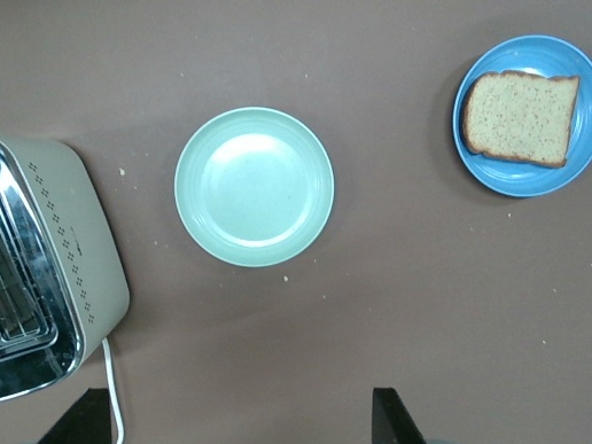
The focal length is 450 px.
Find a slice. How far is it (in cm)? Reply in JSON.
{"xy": [518, 113], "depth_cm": 54.7}
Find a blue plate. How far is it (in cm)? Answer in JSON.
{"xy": [544, 55], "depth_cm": 55.2}
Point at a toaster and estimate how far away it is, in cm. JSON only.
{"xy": [13, 204], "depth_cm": 38.8}
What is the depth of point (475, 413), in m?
0.64
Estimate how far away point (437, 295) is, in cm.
60.7
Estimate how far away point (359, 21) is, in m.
0.55
